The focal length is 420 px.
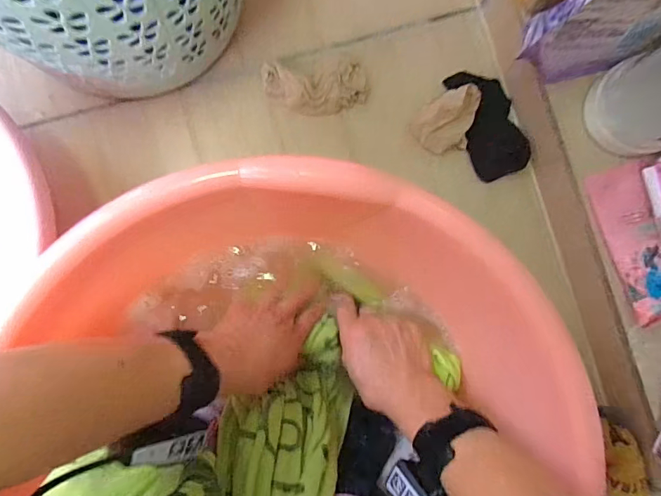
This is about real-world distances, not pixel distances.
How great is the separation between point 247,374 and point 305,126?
0.303 m

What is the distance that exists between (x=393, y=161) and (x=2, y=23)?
39.9 cm

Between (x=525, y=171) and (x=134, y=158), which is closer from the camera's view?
(x=134, y=158)

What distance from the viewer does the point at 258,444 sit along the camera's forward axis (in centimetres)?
35.1

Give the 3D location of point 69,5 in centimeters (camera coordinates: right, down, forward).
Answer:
(-17.3, -16.0, 26.6)

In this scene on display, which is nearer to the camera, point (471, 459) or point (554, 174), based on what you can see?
point (471, 459)

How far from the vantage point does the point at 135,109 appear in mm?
483

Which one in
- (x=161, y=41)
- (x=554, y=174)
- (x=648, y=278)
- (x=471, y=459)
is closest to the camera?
(x=471, y=459)

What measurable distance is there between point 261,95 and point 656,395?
1.822ft

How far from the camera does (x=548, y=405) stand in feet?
1.183

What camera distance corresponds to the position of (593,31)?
1.390 feet

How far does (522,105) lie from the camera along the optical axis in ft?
1.750

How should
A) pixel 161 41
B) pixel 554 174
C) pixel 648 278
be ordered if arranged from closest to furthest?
pixel 161 41 < pixel 648 278 < pixel 554 174

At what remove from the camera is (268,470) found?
1.128 ft

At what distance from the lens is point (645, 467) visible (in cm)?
50.5

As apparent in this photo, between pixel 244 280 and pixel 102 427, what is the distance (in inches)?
8.15

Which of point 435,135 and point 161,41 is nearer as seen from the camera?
point 161,41

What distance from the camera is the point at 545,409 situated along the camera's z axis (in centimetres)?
36.4

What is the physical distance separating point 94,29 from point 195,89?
191 millimetres

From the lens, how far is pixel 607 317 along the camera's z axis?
50.3 cm

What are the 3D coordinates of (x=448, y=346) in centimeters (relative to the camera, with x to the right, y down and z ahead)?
(12.3, 10.3, 45.4)

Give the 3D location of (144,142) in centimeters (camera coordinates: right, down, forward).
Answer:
(-22.4, -12.6, 49.0)

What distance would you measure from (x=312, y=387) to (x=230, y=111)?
332 millimetres
